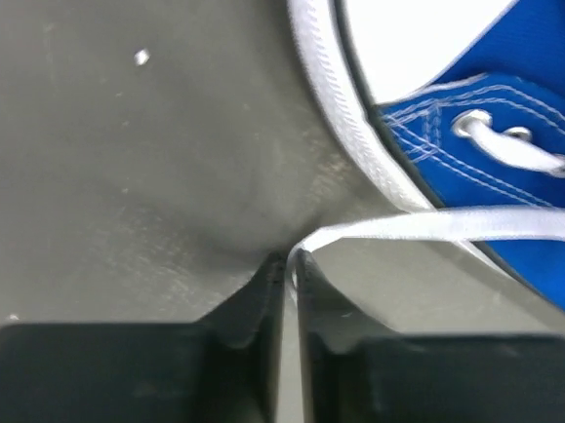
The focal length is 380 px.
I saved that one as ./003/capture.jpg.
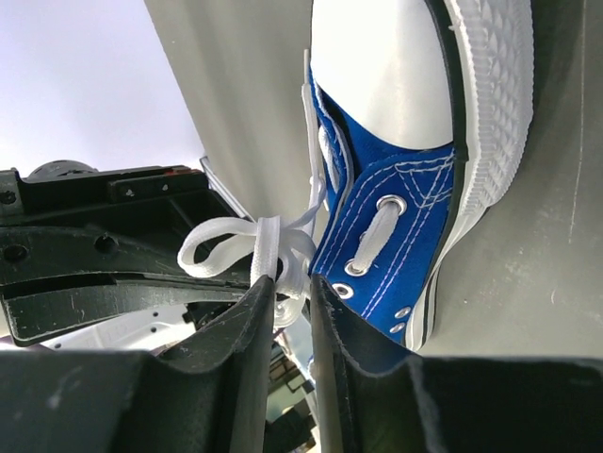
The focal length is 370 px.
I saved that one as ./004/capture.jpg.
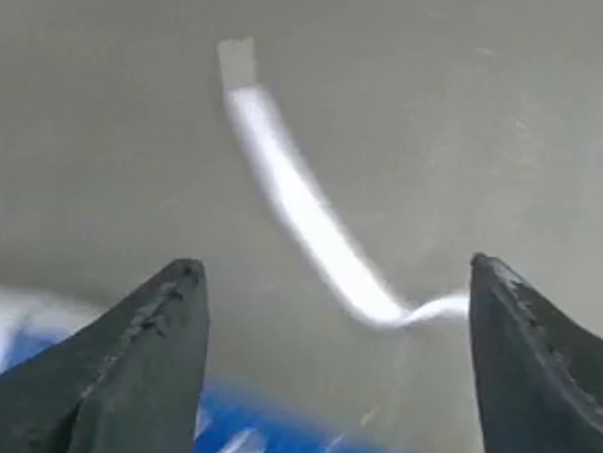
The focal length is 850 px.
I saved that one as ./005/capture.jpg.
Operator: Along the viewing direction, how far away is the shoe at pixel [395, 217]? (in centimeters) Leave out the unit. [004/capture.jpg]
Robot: 12.2
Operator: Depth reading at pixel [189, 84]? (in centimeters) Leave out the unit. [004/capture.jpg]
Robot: 51.2
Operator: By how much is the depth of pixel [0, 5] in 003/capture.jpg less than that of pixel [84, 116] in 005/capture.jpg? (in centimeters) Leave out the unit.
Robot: 17.7
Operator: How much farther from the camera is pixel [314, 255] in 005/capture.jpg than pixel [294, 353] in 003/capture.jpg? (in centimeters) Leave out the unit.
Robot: 12.2
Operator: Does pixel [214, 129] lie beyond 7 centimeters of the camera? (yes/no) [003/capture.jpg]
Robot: yes
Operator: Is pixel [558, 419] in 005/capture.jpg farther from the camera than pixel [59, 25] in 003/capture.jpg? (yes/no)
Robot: no
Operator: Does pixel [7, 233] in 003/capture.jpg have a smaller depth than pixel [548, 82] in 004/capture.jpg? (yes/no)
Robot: no
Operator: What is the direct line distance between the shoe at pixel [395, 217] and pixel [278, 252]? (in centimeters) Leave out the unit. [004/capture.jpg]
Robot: 5.3
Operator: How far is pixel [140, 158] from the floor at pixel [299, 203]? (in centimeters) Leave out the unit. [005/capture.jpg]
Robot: 5.6
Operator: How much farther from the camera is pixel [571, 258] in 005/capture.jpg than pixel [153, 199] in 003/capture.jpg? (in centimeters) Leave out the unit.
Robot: 16.9
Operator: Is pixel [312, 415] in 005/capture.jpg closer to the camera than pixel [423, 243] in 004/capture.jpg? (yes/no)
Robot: no
